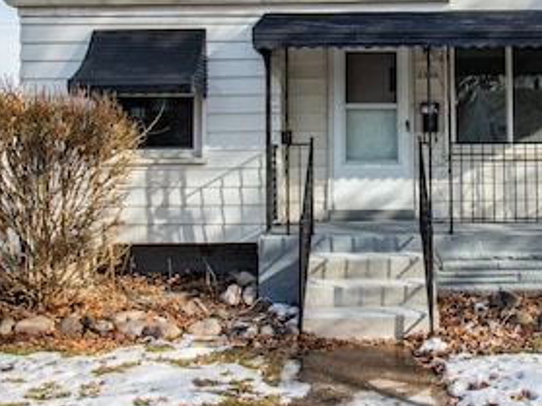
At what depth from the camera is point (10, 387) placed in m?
4.66

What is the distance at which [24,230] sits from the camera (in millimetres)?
5976

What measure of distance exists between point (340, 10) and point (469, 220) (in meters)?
3.00

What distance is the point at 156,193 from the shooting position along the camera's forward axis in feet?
25.1

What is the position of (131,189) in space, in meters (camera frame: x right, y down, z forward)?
(-1.58, -0.19, 7.62)

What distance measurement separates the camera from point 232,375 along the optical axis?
15.8 feet

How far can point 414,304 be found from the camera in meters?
5.75

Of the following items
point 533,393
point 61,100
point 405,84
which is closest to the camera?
point 533,393

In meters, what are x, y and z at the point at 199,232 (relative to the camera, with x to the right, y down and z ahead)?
(-0.80, 0.31, 7.61)

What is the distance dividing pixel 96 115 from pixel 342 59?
118 inches

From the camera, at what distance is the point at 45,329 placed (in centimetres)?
585

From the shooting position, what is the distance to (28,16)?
25.4 ft

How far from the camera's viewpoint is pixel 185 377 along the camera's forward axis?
475cm

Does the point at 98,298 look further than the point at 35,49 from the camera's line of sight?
No

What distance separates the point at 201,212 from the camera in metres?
7.61

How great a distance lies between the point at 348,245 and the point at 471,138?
92.2 inches

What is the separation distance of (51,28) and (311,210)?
385cm

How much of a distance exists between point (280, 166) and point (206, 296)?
5.63 ft

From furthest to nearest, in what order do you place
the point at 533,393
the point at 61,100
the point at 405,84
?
the point at 405,84, the point at 61,100, the point at 533,393

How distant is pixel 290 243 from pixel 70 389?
2.71 m

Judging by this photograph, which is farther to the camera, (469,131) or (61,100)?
(469,131)

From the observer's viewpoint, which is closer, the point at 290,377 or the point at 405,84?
the point at 290,377

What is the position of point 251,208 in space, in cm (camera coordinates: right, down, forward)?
(-20, 5, 758)
